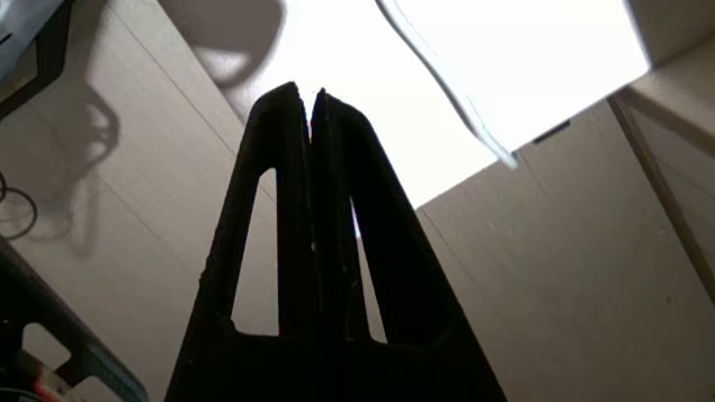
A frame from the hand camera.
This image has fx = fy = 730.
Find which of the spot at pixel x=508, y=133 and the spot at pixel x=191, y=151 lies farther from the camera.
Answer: the spot at pixel x=191, y=151
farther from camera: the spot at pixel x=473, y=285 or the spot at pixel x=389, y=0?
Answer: the spot at pixel x=473, y=285
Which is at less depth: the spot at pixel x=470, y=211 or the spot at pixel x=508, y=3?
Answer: the spot at pixel x=508, y=3
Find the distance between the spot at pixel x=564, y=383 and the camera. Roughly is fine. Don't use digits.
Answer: six feet
